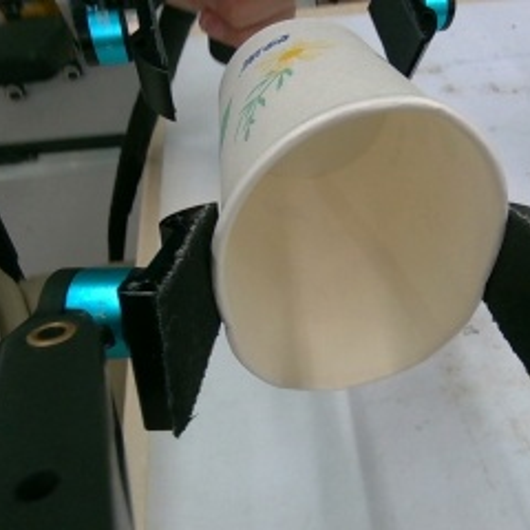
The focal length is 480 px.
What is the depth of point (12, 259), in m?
0.518
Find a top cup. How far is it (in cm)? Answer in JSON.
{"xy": [358, 235], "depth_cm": 14.5}
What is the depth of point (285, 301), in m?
0.123
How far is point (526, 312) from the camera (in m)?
0.095
